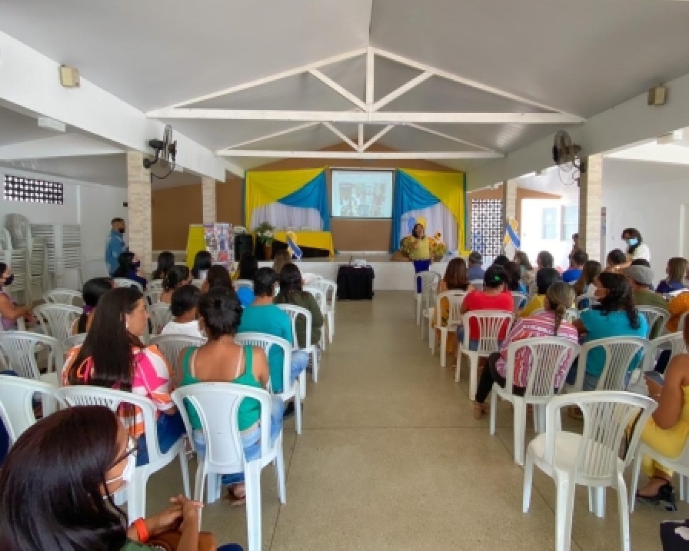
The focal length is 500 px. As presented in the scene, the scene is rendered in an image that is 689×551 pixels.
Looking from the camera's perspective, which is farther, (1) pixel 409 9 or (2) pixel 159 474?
(1) pixel 409 9

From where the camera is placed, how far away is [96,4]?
3.63 meters

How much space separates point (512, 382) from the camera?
2756 mm

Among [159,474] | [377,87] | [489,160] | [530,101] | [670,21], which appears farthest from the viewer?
[489,160]

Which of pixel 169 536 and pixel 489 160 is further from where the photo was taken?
pixel 489 160

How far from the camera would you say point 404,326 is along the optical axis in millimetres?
6389

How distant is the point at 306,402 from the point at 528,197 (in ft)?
37.2

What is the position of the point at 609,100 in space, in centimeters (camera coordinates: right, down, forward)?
(300, -198, 562)

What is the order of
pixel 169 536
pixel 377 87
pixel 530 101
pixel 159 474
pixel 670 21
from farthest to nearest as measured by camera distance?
pixel 377 87 > pixel 530 101 > pixel 670 21 > pixel 159 474 > pixel 169 536

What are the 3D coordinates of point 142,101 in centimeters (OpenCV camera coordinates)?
(-236, -204, 595)

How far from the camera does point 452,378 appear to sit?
14.0 ft

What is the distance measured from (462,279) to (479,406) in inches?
66.2

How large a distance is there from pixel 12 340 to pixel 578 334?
3320 millimetres

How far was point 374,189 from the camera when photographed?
12814 millimetres

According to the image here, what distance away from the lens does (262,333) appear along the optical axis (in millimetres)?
2758

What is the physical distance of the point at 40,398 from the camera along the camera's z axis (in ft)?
7.94

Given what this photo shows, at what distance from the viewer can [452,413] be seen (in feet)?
11.3

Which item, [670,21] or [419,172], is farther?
[419,172]

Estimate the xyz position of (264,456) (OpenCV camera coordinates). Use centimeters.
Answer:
(-33, 75, 208)

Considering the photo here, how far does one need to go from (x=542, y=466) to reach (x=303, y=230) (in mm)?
10507

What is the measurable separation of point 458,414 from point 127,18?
3900 millimetres

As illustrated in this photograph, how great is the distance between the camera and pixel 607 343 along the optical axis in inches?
107

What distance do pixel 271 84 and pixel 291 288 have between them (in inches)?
160
